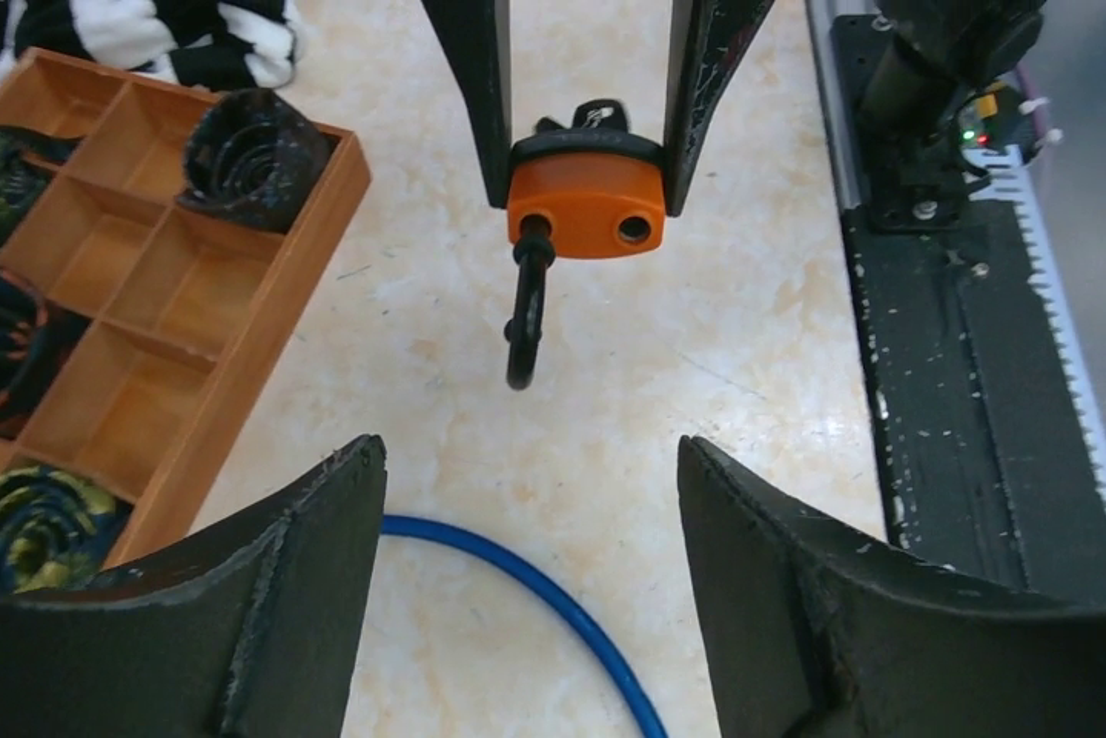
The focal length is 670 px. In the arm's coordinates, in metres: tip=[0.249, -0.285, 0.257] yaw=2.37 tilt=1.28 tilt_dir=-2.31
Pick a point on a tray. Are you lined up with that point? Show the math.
Tray: at (191, 288)
Going straight down, the gripper lands at: (576, 577)
Gap right in the image ~ -0.253 m
Gap up in the image ~ 0.186 m
Image right, in the arm's axes = (cos(yaw), sin(yaw)) = (cos(2.37), sin(2.37)) = (-0.717, 0.697)
Image up, in the arm's axes = (-sin(yaw), cos(yaw)) = (-0.697, -0.717)
Move = gap right * image right + gap up * image up = -0.253 * (-0.717, 0.697) + 0.186 * (-0.697, -0.717) = (0.052, -0.310) m
New position = tip + move = (0.249, -0.285) + (0.052, -0.310) = (0.301, -0.595) m
Length of the move = sqrt(0.052**2 + (-0.310)**2) = 0.314 m
Lined up (within 0.02 m)? 0.314 >= 0.02, so no
